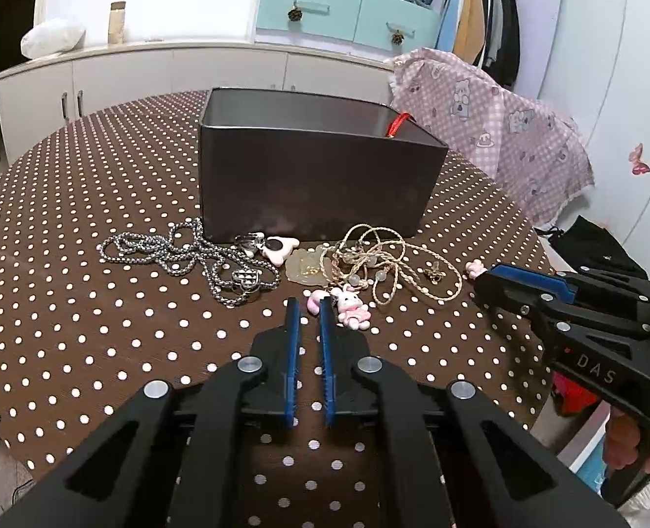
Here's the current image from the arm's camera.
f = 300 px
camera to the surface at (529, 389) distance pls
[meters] 0.124 meters
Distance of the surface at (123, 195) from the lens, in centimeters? 17.2 centimeters
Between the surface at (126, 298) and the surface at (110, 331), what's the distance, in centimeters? 1.9 centimeters
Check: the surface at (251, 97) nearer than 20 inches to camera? yes
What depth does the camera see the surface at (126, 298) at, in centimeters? 11.7 centimeters
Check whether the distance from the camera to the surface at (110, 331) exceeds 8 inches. no
